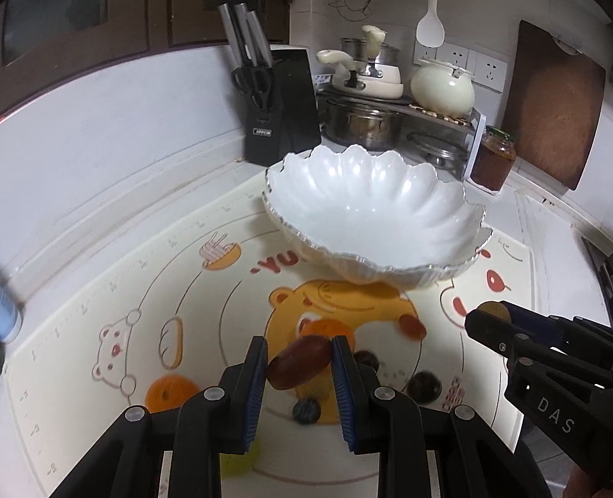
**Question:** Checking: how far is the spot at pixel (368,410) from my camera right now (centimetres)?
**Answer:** approximately 6.7 centimetres

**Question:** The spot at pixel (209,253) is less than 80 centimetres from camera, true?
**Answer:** yes

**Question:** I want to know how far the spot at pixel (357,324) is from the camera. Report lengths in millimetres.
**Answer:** approximately 247 millimetres

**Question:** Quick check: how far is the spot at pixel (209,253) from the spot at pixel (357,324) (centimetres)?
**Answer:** approximately 19.1 centimetres

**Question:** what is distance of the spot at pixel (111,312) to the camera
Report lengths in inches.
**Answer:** approximately 9.3 inches

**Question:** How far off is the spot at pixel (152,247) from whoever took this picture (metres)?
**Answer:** approximately 0.319 metres

